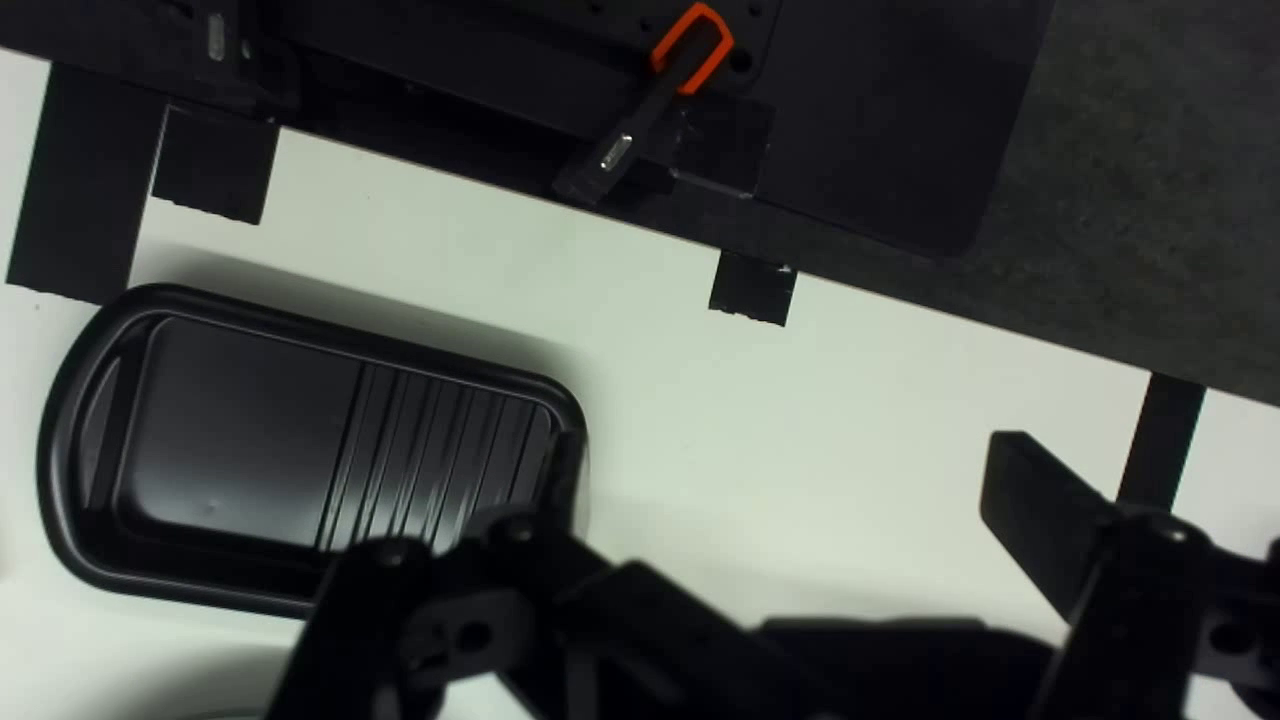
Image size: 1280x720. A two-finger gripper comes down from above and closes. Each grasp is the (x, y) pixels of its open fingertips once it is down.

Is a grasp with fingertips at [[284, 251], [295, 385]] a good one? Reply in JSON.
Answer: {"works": true}

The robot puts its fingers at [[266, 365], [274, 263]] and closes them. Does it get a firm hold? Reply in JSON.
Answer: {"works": true}

